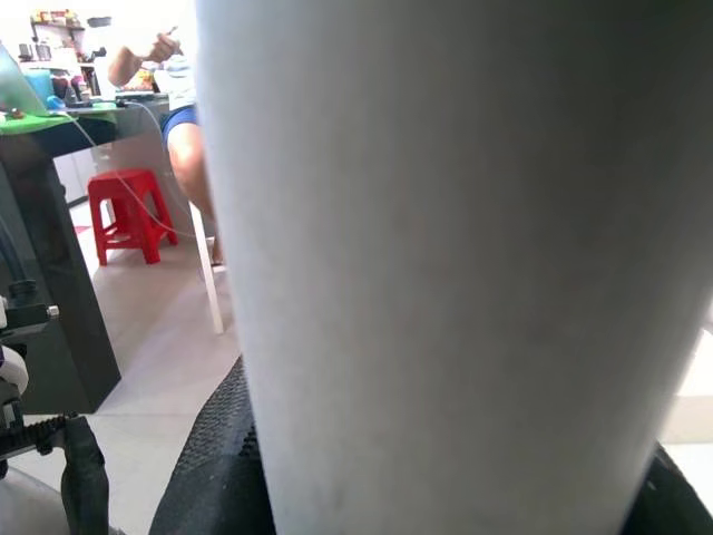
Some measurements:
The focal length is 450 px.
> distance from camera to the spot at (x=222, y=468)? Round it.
6 cm
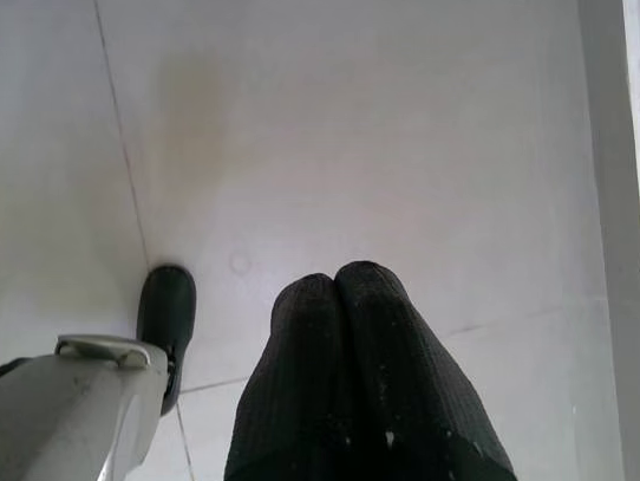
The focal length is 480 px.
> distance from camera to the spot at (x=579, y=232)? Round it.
73 cm
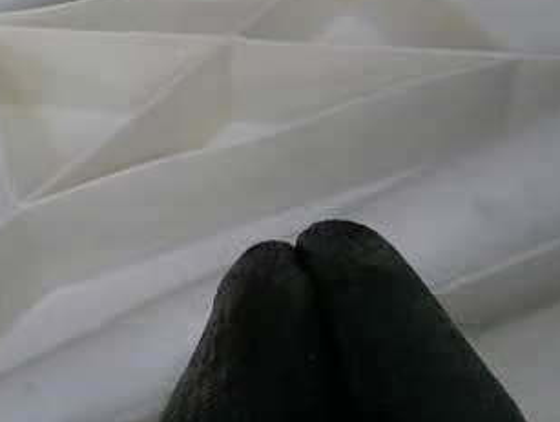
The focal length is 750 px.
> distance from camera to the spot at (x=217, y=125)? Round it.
25 cm
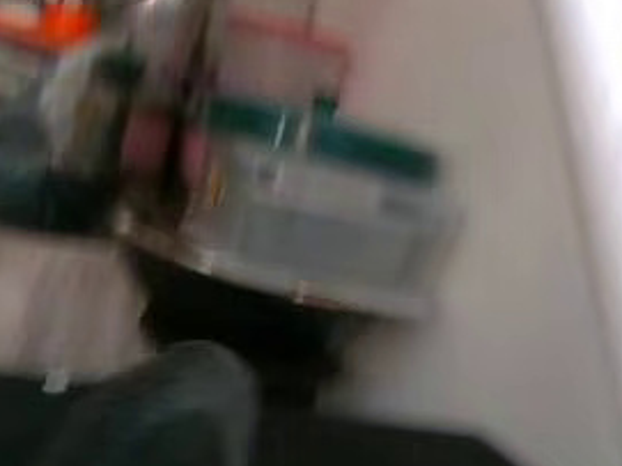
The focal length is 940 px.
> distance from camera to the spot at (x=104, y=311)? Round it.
112 cm
